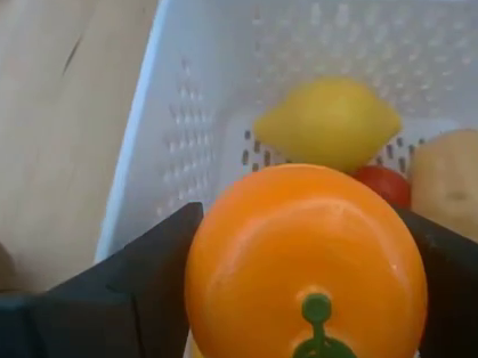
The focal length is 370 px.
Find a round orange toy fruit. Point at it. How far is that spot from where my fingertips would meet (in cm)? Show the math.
Where the fingertips would meet: pixel (287, 227), depth ≈ 10.9 cm
Round orange toy fruit: pixel (306, 285), depth ≈ 7.0 cm
Forward = object depth - fingertip depth = 7.0 - 10.9 = -3.9 cm
Right of the fingertips ≈ 0.0 cm
Down from the fingertips ≈ 0.5 cm
Straight-line distance = √(forward² + right² + down²) = √((-3.9)² + 0.0² + 0.5²) = 3.9 cm
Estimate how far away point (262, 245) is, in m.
0.071
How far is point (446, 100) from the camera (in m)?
0.175
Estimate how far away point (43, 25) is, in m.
0.238
